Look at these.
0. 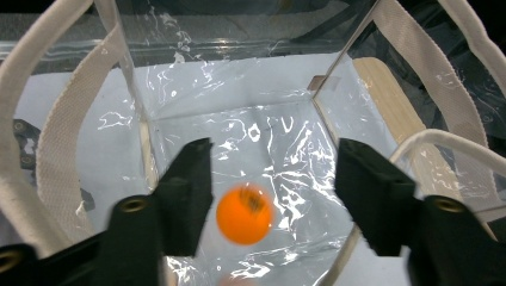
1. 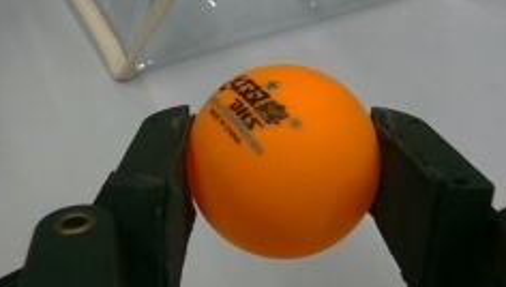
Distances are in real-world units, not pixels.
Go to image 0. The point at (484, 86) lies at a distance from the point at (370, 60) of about 317 mm.
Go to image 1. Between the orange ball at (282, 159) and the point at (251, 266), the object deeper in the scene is the point at (251, 266).
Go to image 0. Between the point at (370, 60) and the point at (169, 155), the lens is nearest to the point at (169, 155).
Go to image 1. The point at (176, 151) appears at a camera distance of 82 mm.
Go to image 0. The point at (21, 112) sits 290 mm from the camera.
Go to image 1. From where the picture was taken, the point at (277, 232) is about 80 mm away.
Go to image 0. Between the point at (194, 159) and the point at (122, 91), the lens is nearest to the point at (194, 159).
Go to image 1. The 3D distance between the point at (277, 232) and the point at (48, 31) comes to 240 mm.
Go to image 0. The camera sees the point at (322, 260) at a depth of 283 mm.
